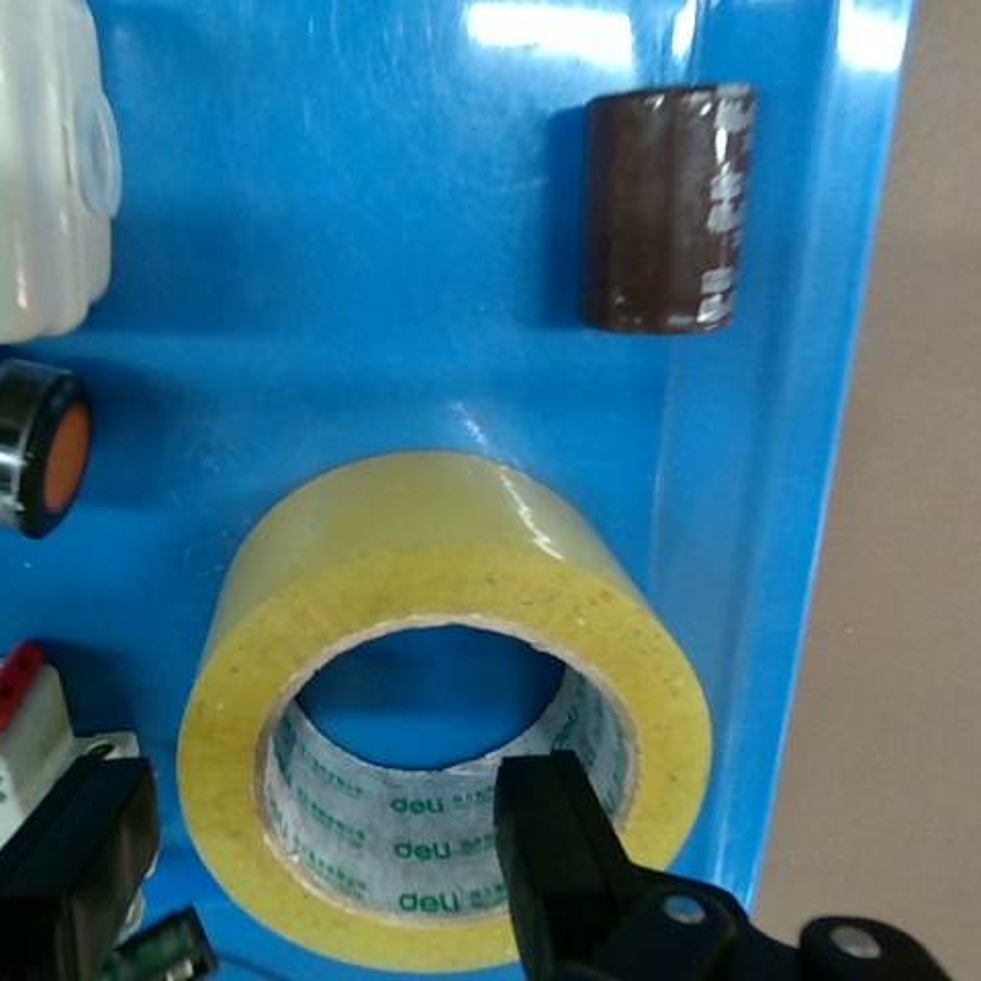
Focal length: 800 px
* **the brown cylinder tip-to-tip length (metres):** 0.04
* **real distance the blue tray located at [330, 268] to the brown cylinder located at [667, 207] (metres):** 0.07
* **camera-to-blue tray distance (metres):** 0.17
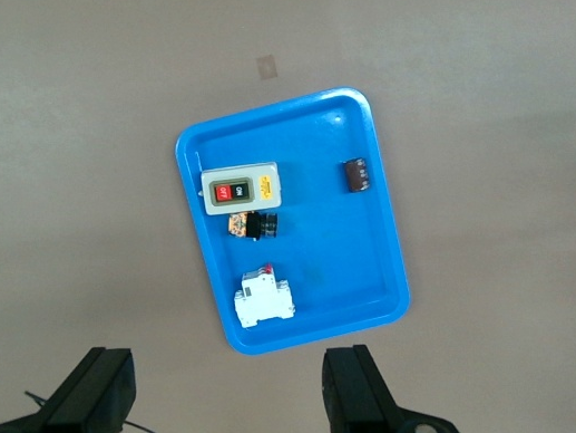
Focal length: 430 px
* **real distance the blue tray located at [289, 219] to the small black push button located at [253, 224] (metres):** 0.06
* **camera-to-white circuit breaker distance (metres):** 0.59
